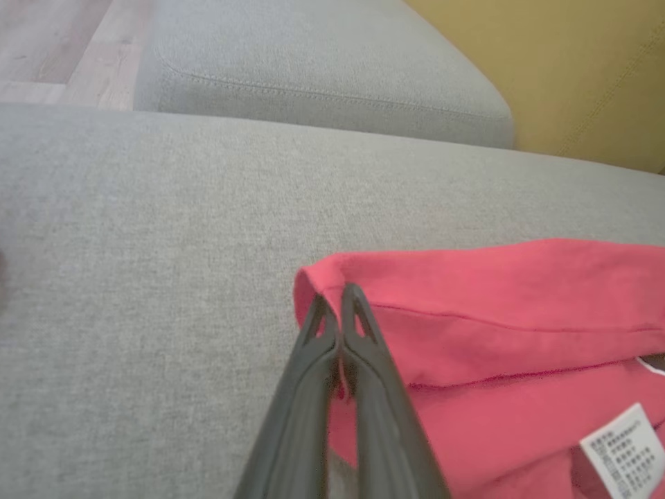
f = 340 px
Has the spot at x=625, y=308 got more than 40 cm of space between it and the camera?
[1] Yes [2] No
[2] No
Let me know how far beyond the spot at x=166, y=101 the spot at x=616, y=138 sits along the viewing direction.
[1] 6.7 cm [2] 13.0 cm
[2] 13.0 cm
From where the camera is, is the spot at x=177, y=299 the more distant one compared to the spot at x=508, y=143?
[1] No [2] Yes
[1] No
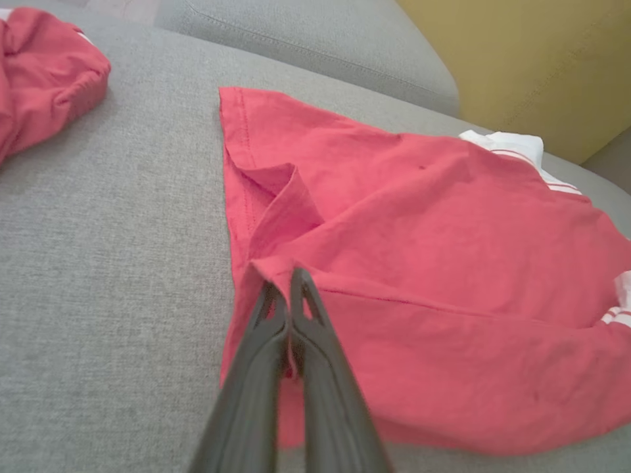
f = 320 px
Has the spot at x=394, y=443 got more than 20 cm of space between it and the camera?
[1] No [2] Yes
[1] No
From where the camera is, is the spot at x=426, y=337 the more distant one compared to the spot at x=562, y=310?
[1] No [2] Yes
[1] No
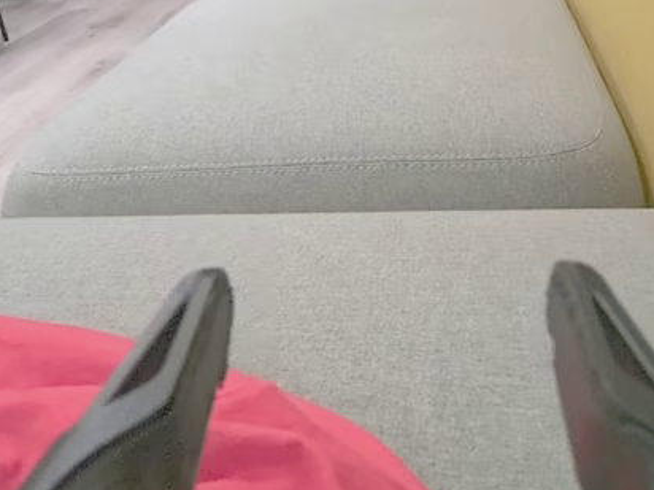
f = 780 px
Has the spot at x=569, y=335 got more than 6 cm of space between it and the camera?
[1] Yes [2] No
[1] Yes
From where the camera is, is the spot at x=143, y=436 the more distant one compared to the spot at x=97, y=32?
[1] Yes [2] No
[2] No
